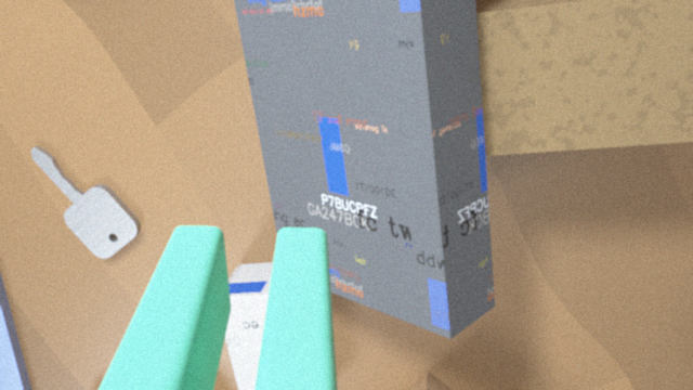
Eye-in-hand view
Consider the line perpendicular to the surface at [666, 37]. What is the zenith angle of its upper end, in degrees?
0

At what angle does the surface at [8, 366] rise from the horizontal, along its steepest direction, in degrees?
0

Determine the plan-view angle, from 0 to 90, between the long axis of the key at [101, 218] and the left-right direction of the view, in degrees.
50

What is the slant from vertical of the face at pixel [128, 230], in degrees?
90

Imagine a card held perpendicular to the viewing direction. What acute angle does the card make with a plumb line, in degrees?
66

